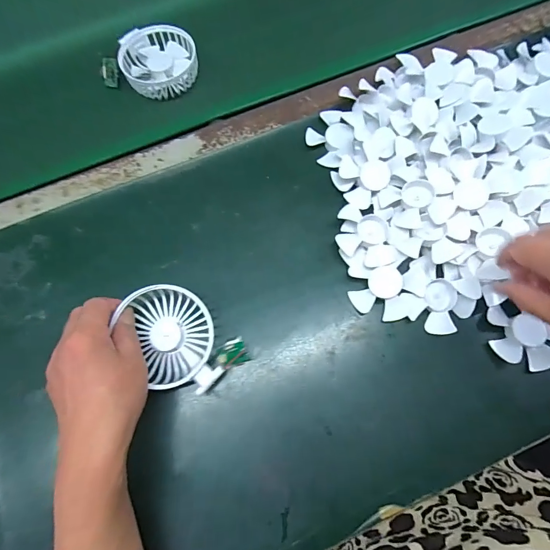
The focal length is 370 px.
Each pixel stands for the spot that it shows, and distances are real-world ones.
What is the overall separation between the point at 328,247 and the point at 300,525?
0.834ft

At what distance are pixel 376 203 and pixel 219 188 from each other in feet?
0.557

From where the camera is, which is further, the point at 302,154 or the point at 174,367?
the point at 302,154

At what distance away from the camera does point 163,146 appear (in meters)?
0.424

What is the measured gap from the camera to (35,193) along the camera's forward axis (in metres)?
0.408

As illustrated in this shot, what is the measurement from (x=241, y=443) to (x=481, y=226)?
309 millimetres

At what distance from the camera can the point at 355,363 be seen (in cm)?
35.3

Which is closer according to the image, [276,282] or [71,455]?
[71,455]

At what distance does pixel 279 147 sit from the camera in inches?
16.30

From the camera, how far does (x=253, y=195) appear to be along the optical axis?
0.404m

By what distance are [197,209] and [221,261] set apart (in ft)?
0.214

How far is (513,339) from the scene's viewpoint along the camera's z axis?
34.9cm

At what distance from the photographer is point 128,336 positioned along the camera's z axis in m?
0.307

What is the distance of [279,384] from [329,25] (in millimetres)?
636

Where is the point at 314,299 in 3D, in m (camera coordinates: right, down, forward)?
(0.040, 0.025, 0.369)

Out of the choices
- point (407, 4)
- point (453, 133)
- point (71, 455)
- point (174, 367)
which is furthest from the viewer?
point (407, 4)

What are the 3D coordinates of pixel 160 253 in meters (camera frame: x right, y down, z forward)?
(-0.121, -0.023, 0.386)

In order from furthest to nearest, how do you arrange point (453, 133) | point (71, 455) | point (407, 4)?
1. point (407, 4)
2. point (453, 133)
3. point (71, 455)

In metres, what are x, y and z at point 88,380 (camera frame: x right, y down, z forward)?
(-0.133, 0.076, 0.261)

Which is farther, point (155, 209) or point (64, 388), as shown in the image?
point (155, 209)

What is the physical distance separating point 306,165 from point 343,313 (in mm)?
169

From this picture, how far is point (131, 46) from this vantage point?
1.441 feet

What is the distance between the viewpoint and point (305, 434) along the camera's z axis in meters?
0.335
